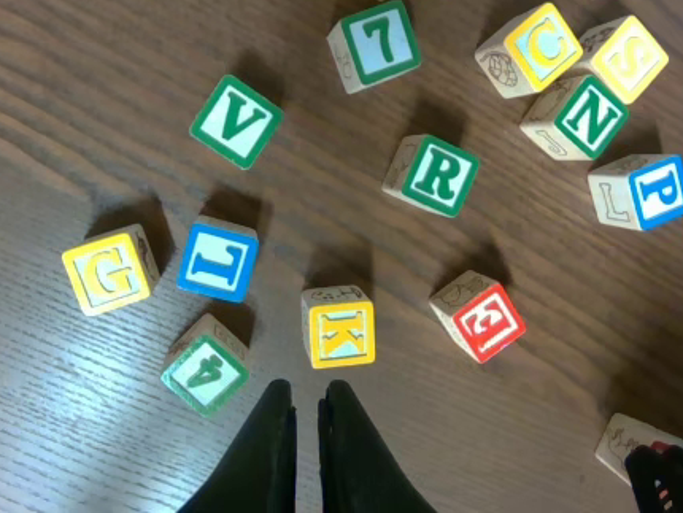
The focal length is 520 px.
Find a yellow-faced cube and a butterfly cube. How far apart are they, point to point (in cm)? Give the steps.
Yellow-faced cube: at (623, 53), depth ≈ 23.8 cm
Butterfly cube: at (207, 375), depth ≈ 23.2 cm
Gap in the image plane ≈ 24.3 cm
Depth gap = 23.8 - 23.2 = 0.6 cm
Distance = √(gap in the image plane² + depth gap²) = √(24.3² + 0.6²) = 24.3 cm
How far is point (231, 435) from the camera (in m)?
0.270
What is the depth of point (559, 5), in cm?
26.2
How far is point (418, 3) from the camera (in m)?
0.253
